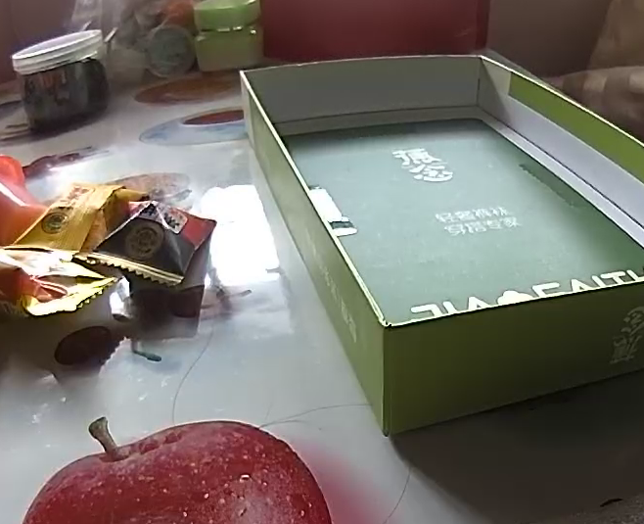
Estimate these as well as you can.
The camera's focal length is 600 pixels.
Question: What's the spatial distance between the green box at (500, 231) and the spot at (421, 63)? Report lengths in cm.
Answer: Estimated: 16.2 cm.

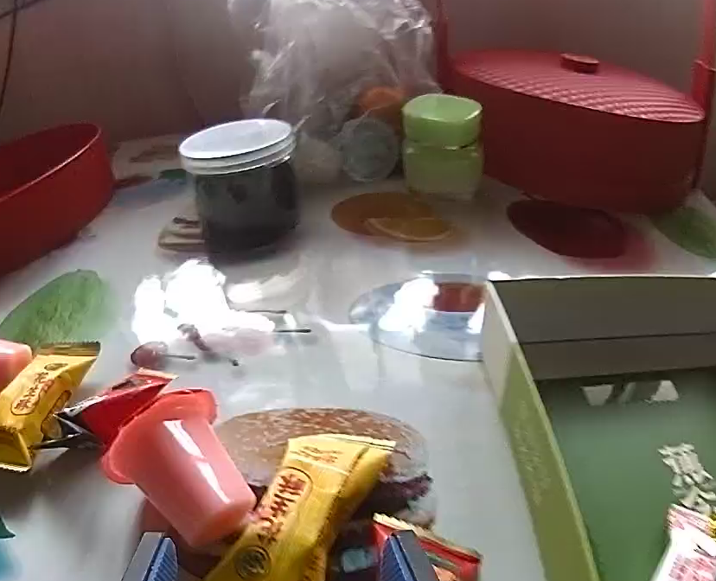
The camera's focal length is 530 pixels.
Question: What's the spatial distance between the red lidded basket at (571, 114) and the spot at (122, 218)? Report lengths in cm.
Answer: Estimated: 32.5 cm.

